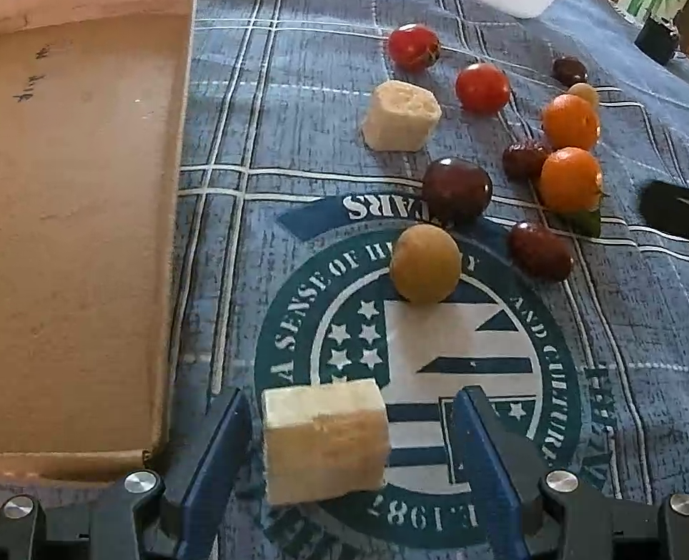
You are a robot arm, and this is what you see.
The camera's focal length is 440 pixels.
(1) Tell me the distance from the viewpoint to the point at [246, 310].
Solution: It's 145 mm away.
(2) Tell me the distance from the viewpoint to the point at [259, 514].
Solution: It's 109 mm away.
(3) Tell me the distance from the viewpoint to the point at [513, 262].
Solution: It's 178 mm away.
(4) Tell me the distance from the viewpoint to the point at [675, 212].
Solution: It's 121 mm away.
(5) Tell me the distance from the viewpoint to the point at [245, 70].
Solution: It's 224 mm away.
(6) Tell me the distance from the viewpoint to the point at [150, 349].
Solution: It's 129 mm away.
